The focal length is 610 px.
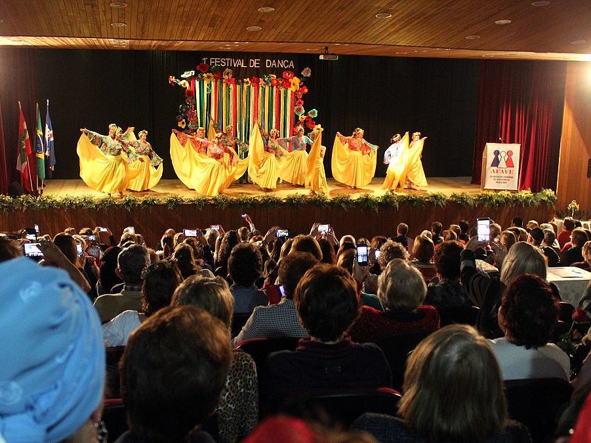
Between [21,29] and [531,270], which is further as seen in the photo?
[21,29]

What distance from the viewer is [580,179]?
40.0ft

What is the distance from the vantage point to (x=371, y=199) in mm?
10832

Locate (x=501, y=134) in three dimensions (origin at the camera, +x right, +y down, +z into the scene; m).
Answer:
(4.40, -1.87, 13.41)

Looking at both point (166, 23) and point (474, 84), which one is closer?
point (166, 23)

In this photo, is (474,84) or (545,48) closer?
(545,48)

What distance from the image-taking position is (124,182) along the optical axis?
10.9 meters

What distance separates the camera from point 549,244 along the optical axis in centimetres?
627

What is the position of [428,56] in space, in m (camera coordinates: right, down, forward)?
(2.71, -3.36, 12.69)

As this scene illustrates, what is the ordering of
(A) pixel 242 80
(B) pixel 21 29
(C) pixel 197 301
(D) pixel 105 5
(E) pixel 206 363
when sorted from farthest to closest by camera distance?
(A) pixel 242 80
(B) pixel 21 29
(D) pixel 105 5
(C) pixel 197 301
(E) pixel 206 363

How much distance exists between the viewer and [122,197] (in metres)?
10.5

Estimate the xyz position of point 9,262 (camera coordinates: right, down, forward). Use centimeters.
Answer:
(-45, 6, 94)

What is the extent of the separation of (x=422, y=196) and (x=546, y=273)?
777cm

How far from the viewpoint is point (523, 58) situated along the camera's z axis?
1193cm

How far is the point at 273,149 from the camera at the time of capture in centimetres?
1205

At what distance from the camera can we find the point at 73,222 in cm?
984

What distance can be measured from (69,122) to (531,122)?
9.88 meters

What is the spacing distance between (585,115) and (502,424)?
12014mm

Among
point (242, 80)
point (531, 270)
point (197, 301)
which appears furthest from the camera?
point (242, 80)

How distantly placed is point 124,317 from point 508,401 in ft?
5.22

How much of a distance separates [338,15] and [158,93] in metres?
7.44

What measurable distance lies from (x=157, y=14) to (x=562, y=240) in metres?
5.50

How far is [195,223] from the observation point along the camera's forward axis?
10372 millimetres
